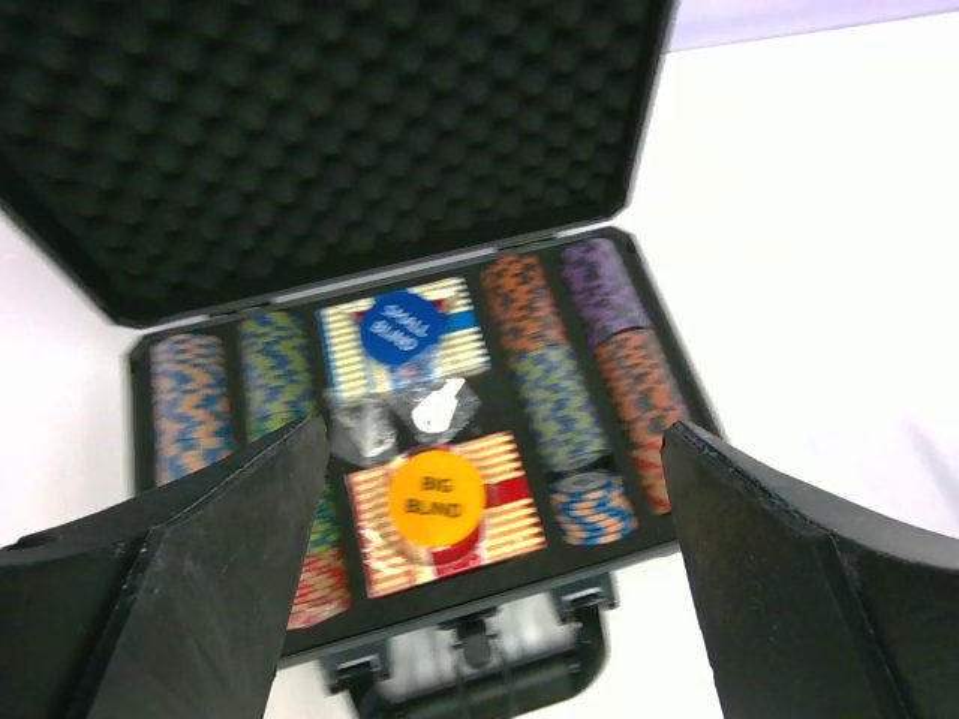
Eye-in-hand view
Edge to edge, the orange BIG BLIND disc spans 49 millimetres.
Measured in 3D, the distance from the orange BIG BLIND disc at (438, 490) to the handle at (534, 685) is 118 millimetres.
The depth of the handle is 310 millimetres.
